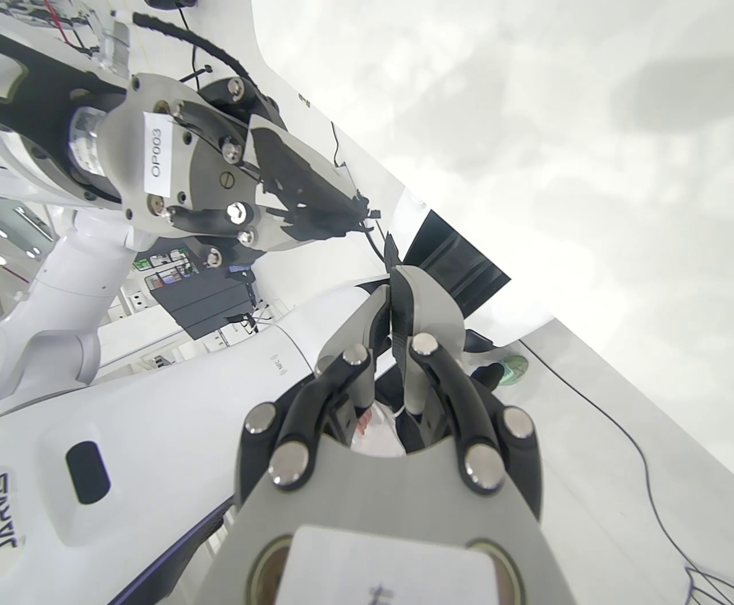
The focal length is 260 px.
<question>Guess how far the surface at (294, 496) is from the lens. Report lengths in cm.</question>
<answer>Roughly 5 cm from the viewpoint.</answer>
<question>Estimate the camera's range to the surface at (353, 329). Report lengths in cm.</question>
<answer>Maybe 10 cm.</answer>
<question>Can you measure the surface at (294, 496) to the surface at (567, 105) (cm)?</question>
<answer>roughly 32 cm</answer>
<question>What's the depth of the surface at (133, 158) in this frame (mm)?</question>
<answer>Roughly 120 mm from the viewpoint.</answer>
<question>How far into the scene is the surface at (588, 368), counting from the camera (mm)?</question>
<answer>Looks like 999 mm.</answer>
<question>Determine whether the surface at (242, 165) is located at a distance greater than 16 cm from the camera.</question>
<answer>no</answer>
